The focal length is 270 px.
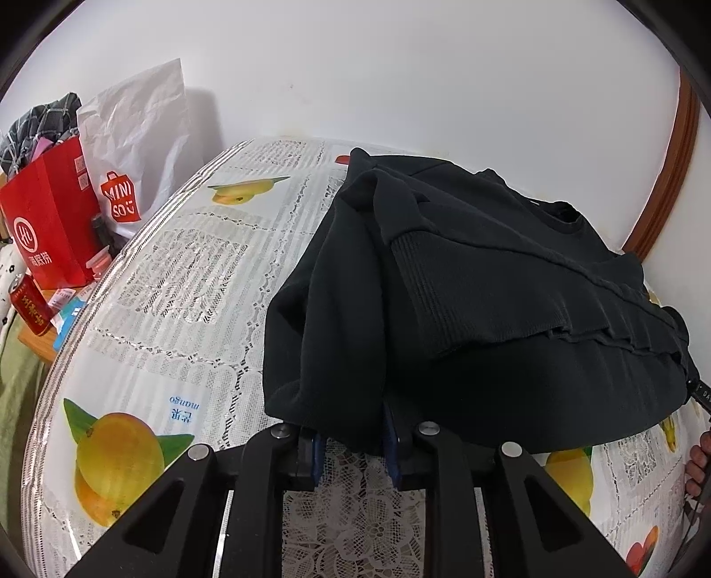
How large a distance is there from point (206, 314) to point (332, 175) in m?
0.225

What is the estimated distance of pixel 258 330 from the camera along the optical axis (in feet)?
0.477

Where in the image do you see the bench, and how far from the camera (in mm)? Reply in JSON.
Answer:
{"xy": [187, 276], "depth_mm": 161}

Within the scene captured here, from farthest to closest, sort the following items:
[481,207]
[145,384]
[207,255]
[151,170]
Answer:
1. [151,170]
2. [481,207]
3. [207,255]
4. [145,384]

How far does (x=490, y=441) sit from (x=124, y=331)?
8.54 inches

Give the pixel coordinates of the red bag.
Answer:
(48, 222)

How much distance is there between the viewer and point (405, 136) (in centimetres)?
38.4

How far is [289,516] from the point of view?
0.280 ft

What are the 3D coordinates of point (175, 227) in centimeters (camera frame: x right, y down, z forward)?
(-15.3, -6.8, 19.3)

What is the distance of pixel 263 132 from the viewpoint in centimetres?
38.1

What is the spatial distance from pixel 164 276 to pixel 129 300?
0.105 ft

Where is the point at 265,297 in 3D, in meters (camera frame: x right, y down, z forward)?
(-0.053, -0.006, 0.161)

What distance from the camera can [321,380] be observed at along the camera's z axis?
9.1cm

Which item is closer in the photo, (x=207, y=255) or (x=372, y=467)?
(x=372, y=467)

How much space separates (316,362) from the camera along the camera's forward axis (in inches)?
3.72

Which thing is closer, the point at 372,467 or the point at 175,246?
the point at 372,467

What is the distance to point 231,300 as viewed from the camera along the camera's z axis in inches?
6.09

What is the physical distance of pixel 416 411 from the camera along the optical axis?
8.9 cm

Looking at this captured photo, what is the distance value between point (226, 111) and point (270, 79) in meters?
0.096
